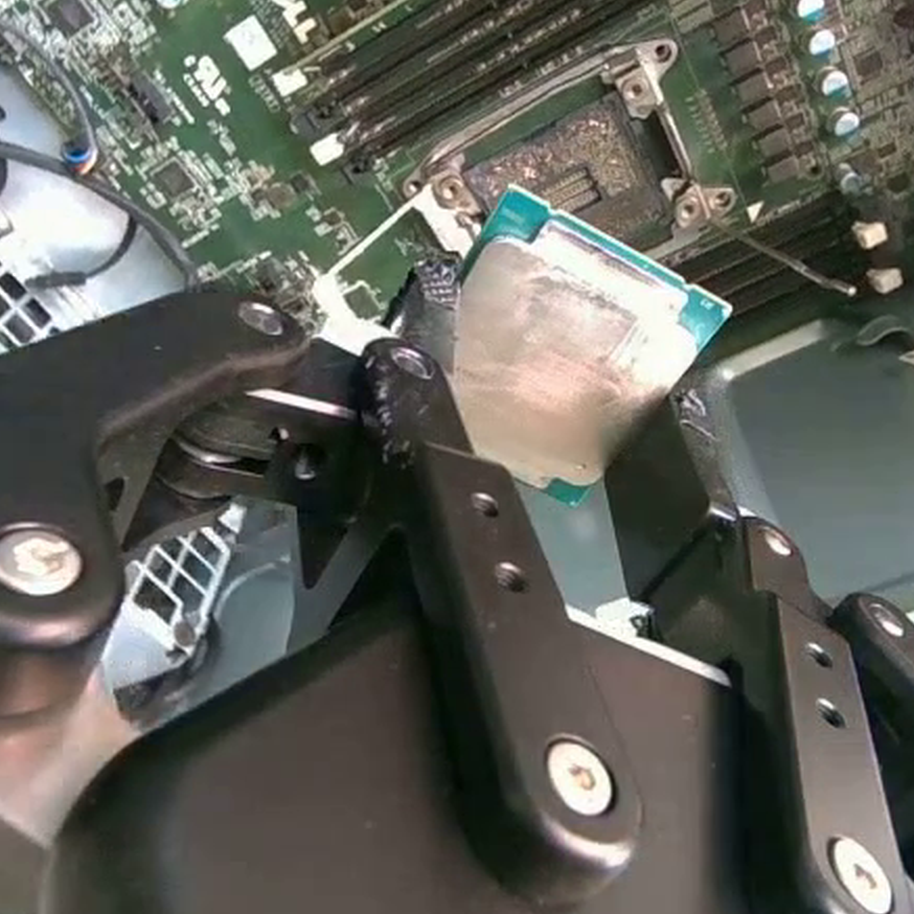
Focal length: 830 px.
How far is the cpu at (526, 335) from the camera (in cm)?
15.0
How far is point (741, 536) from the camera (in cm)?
11.8
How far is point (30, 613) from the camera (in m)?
0.057
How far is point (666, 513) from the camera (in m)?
0.134
